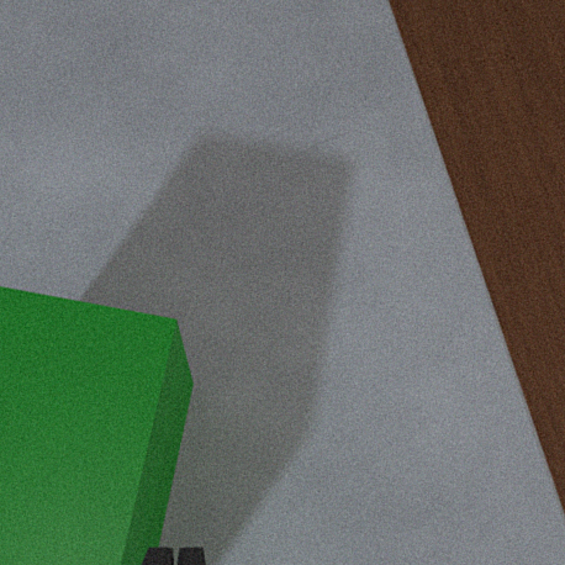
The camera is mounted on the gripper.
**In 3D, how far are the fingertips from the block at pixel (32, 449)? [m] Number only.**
0.061

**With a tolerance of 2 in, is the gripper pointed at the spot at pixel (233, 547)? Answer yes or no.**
No.

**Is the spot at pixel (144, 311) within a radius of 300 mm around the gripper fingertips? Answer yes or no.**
Yes.

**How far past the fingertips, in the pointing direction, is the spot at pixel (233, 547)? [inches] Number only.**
3.5

